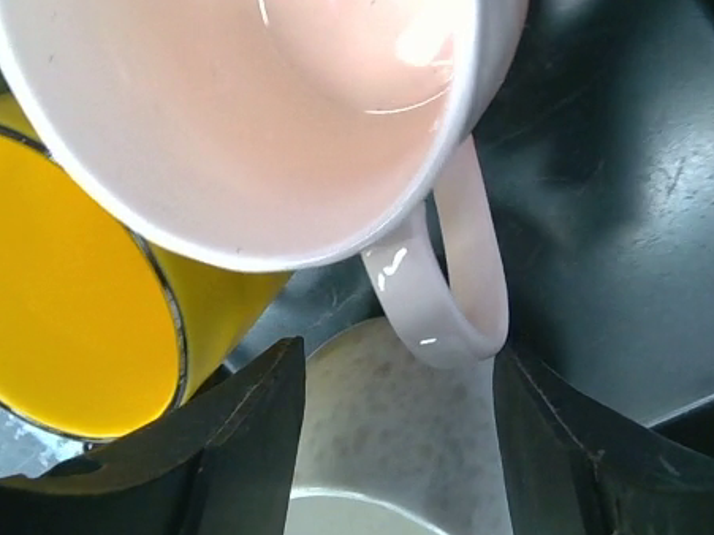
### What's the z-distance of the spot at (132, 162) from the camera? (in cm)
Looks like 12.7cm.

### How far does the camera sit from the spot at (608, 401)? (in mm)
Looks like 205mm.

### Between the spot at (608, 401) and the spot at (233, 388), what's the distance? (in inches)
It's about 5.7in.

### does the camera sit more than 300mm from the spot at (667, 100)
Nope

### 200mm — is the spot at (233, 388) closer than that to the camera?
Yep

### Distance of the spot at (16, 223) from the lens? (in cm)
Close to 17.4cm.

